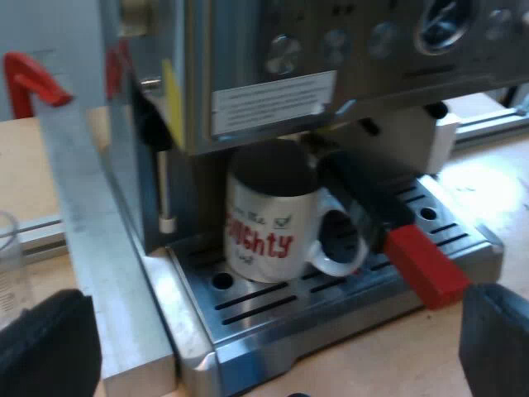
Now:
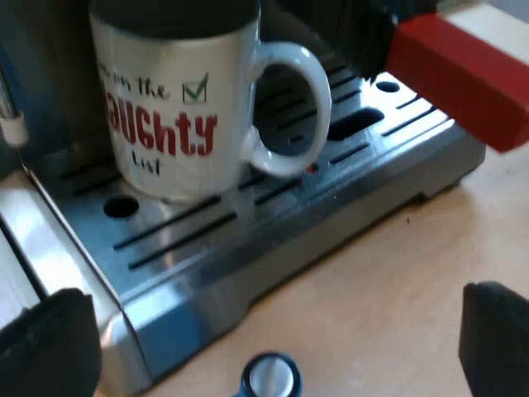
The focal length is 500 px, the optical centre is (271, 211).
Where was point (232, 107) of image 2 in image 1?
[303, 232]
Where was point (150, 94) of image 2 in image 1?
[254, 221]
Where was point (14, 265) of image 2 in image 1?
[155, 309]
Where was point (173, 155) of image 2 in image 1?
[261, 255]
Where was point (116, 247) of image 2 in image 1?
[216, 308]
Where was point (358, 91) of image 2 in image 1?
hidden
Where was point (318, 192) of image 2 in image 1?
[358, 289]
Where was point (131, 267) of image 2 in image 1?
[223, 323]
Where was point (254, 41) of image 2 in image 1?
[322, 196]
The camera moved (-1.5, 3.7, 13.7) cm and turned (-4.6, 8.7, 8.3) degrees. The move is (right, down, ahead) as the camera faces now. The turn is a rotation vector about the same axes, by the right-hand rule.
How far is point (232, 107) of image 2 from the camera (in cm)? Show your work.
Same point in image 1: (303, 232)
Lens distortion: small
Without the rotation = (303, 232) rotated by (4.6, -8.7, -8.3) degrees = (227, 193)
Shift in y = 193 − 107 = 86 px
Pixels from centre = 193 − 211 = -18 px
Depth = (focal length × move down − pixels from centre × move ahead) ÷ shift = (500 × 3.7 − (-18) × 13.7) ÷ 86 = (1850 − (-246.6)) ÷ 86 = 2096.6 ÷ 86 = 24.4 cm
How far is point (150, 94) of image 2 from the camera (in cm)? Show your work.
Same point in image 1: (254, 221)
Lens distortion: small
Without the rotation = (254, 221) rotated by (4.6, -8.7, -8.3) degrees = (176, 189)
Shift in y = 189 − 94 = 95 px
Pixels from centre = 189 − 211 = -22 px
Depth = (focal length × move down − pixels from centre × move ahead) ÷ shift = (500 × 3.7 − (-22) × 13.7) ÷ 95 = (1850 − (-301.4)) ÷ 95 = 2151.4 ÷ 95 = 22.6 cm
